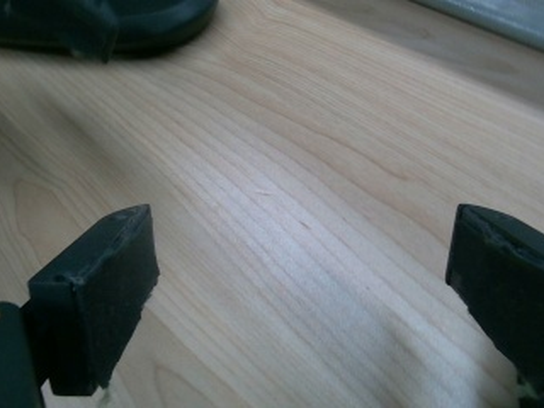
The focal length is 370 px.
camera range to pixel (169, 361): 13.7 centimeters
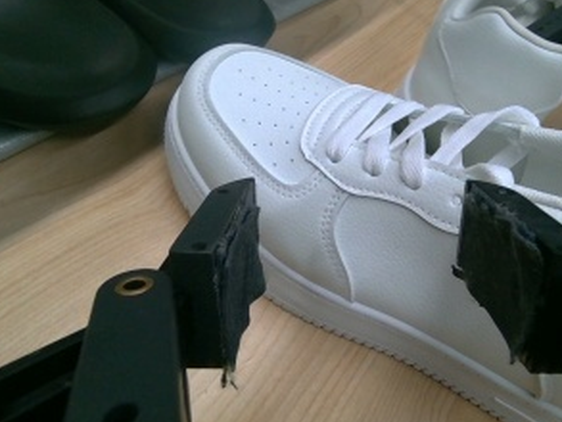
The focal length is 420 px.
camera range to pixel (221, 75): 19.0 centimeters
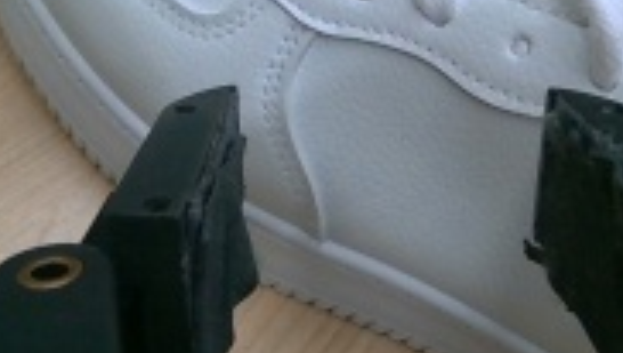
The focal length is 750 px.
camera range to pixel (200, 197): 8.2 centimeters
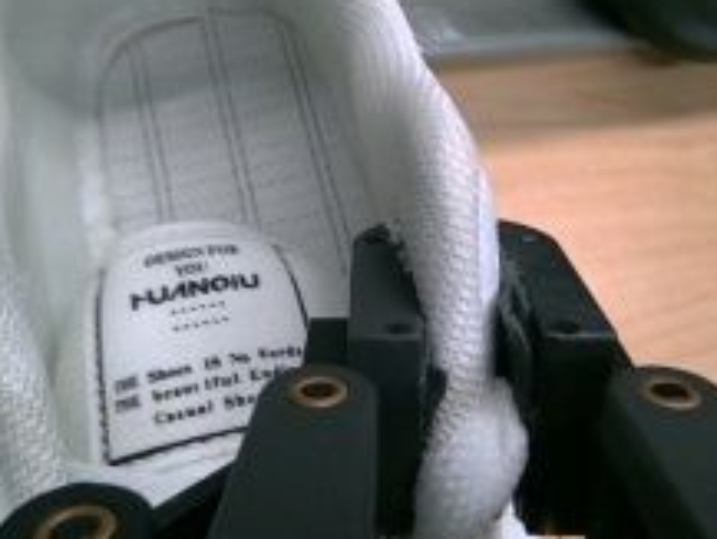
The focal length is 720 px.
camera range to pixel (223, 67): 16.2 centimeters
